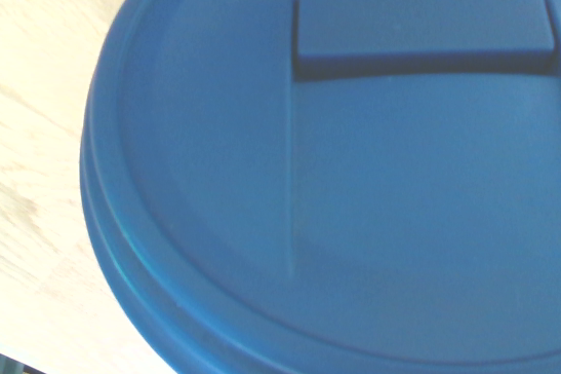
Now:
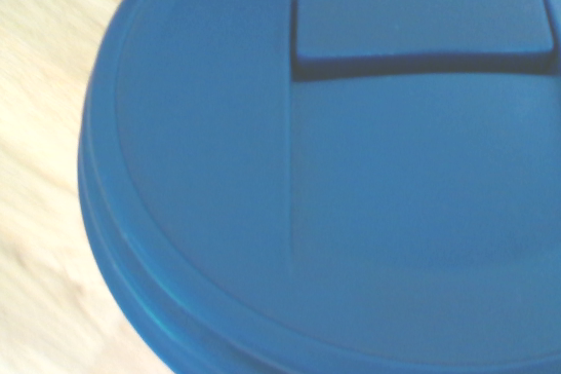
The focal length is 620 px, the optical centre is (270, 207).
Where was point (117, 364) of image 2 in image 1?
[73, 281]
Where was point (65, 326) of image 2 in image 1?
[16, 241]
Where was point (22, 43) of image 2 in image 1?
out of view
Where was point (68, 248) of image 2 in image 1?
[17, 163]
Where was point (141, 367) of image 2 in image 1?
[98, 285]
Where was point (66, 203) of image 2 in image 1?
[14, 115]
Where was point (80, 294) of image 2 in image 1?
[32, 211]
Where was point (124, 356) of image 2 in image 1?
[80, 274]
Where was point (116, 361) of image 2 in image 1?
[72, 278]
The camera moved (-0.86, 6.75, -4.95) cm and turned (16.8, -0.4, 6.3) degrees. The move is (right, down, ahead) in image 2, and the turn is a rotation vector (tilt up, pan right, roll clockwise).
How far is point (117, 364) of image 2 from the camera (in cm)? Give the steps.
Match in image 1: (73, 281)
Lens distortion: small
Corrected for the turn = (73, 281) rotated by (-16.8, 0.4, -6.3) degrees = (81, 501)
Parallax in y = 501 − 364 = 137 px
Pixels from centre = 501 − 207 = 294 px
Depth = (focal length × move down − pixels from centre × move ahead) ÷ parallax = (620 × 6.75 − 294 × (-4.95)) ÷ 137 = (4185 − (-1455.3)) ÷ 137 = 5640.3 ÷ 137 = 41.2 cm
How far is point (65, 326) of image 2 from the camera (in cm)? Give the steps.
Match in image 1: (16, 241)
Lens distortion: small
Corrected for the turn = (16, 241) rotated by (-16.8, 0.4, -6.3) degrees = (20, 462)
Parallax in y = 462 − 326 = 136 px
Pixels from centre = 462 − 207 = 255 px
Depth = (focal length × move down − pixels from centre × move ahead) ÷ parallax = (620 × 6.75 − 255 × (-4.95)) ÷ 136 = (4185 − (-1262.25)) ÷ 136 = 5447.25 ÷ 136 = 40.1 cm
